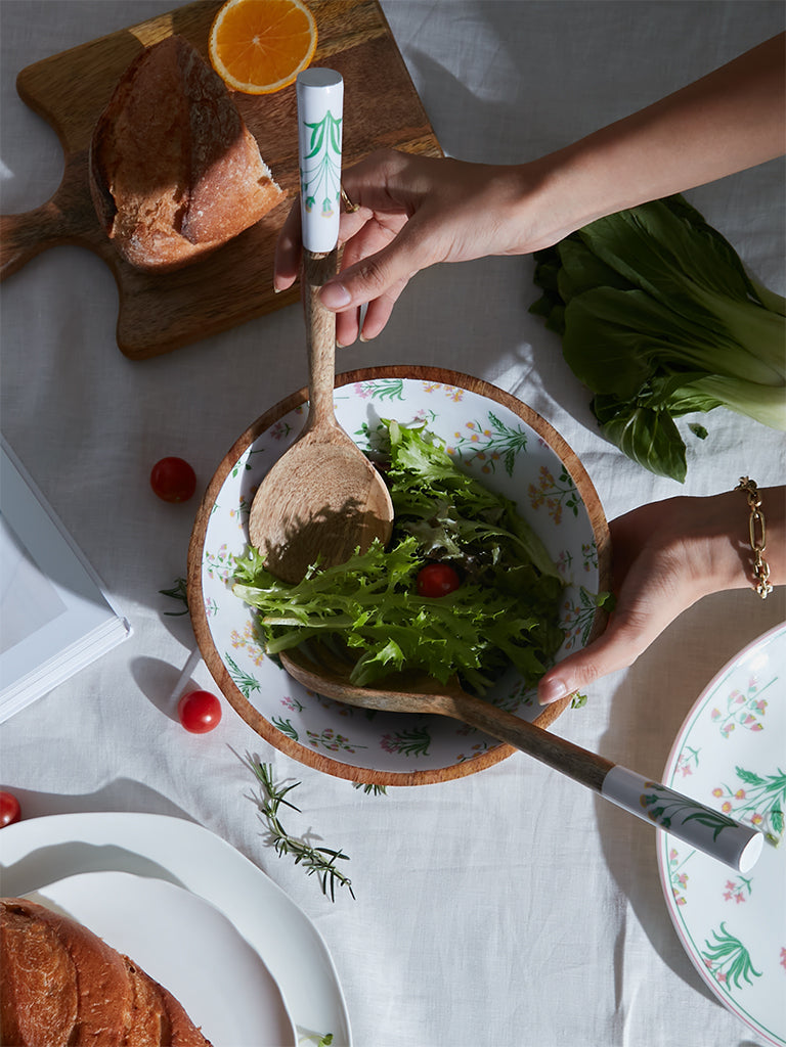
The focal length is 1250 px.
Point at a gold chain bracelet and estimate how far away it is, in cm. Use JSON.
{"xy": [756, 536], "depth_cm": 76.7}
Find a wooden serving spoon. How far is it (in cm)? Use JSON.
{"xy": [323, 453], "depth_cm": 73.4}
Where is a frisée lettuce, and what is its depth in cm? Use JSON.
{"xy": [388, 581], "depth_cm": 73.8}
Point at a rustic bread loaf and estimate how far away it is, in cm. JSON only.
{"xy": [176, 162], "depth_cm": 78.3}
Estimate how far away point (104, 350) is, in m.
0.85
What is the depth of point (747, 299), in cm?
82.5
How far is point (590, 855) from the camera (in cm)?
80.0
